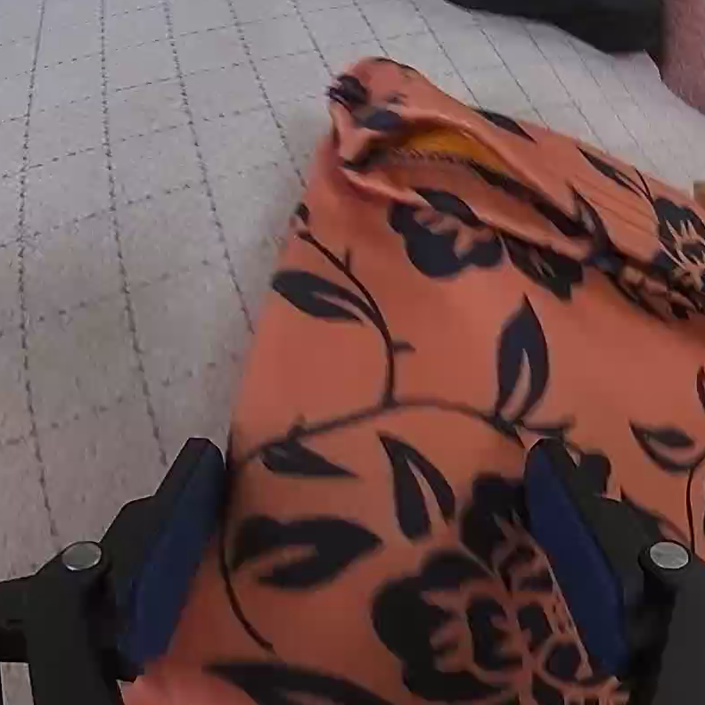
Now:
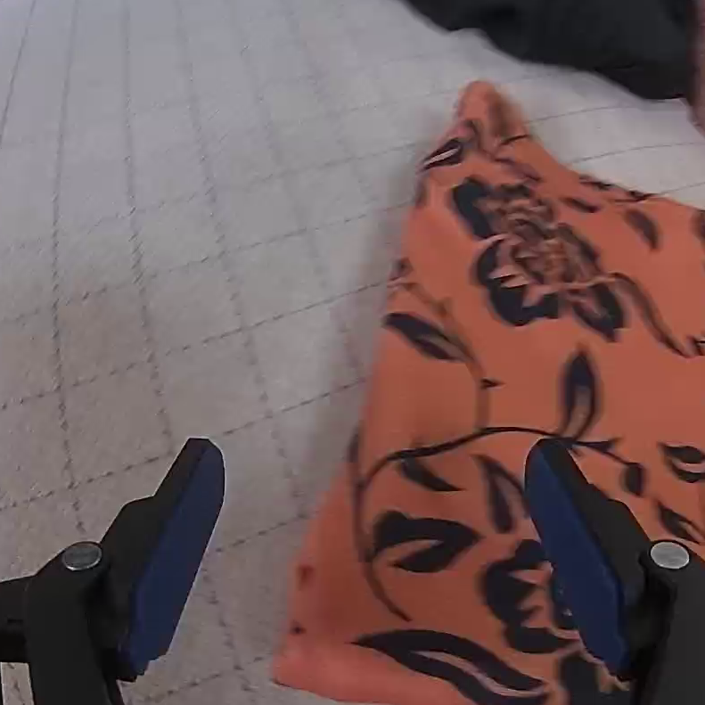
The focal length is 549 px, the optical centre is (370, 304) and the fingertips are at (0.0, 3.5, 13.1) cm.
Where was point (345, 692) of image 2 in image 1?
out of view
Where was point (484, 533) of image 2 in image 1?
[387, 538]
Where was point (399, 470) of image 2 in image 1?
[276, 454]
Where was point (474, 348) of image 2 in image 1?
[383, 306]
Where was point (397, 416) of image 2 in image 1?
[279, 389]
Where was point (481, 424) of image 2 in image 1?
[389, 397]
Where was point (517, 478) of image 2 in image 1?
[436, 466]
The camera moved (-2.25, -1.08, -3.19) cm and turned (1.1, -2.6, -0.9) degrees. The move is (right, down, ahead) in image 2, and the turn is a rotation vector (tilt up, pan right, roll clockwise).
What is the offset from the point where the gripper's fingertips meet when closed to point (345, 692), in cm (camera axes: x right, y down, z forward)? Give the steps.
Match in image 1: out of view, so can't triangulate
Depth by eye ≈ 11.1 cm
Right of the camera ≈ -0.6 cm
Down from the camera ≈ 9.6 cm
Offset = (right, down, depth) - fingertips = (-0.6, 9.6, 11.1) - (0.0, 3.5, 13.1) = (-0.6, 6.1, -2.0) cm
Between the fingers? no
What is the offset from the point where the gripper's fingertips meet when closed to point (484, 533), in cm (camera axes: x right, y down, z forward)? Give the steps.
Match in image 1: (387, 538)
Lens distortion: too large to triangulate
Depth by eye ≈ 13.6 cm
Right of the camera ≈ 3.1 cm
Down from the camera ≈ 6.1 cm
Offset = (right, down, depth) - fingertips = (3.1, 6.1, 13.6) - (0.0, 3.5, 13.1) = (3.1, 2.6, 0.5) cm
Between the fingers? no
